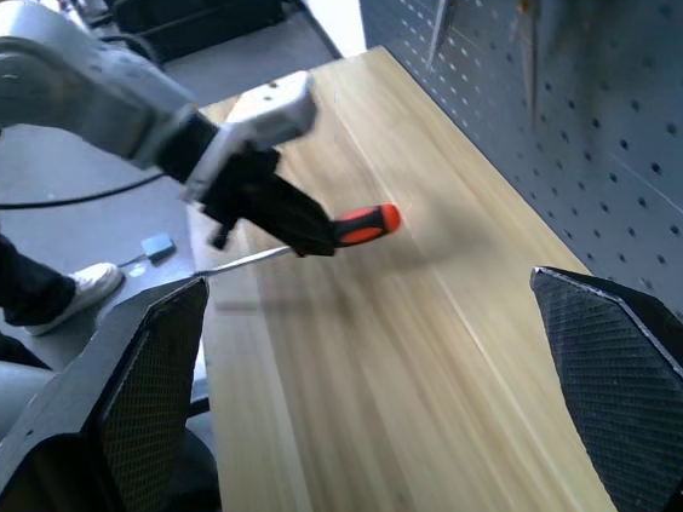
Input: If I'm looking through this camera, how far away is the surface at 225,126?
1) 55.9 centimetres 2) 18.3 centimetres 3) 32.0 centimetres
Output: 3) 32.0 centimetres
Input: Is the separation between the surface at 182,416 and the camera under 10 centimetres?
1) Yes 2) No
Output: 1) Yes
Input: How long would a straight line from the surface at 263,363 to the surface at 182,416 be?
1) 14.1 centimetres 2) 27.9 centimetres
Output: 2) 27.9 centimetres
